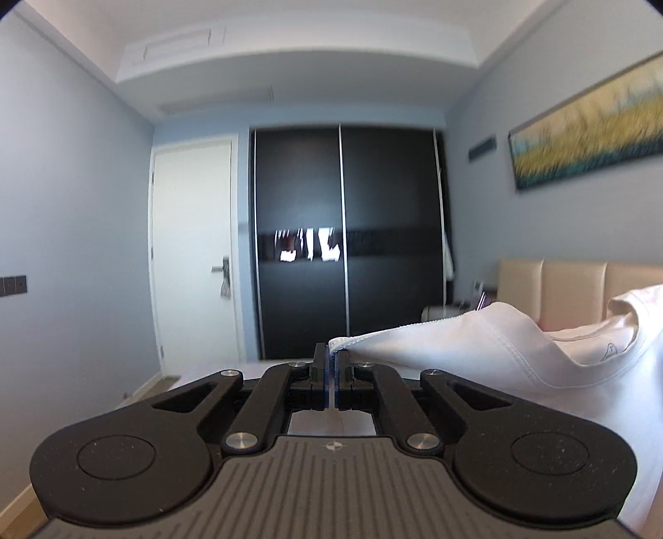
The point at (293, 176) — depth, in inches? 99.1 inches
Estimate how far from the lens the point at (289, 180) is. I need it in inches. 99.1 inches
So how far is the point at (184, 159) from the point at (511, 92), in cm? 269.0 centimeters
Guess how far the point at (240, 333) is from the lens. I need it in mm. 2538 millimeters
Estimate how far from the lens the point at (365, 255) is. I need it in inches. 102.6 inches
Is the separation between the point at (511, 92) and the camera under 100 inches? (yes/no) Yes
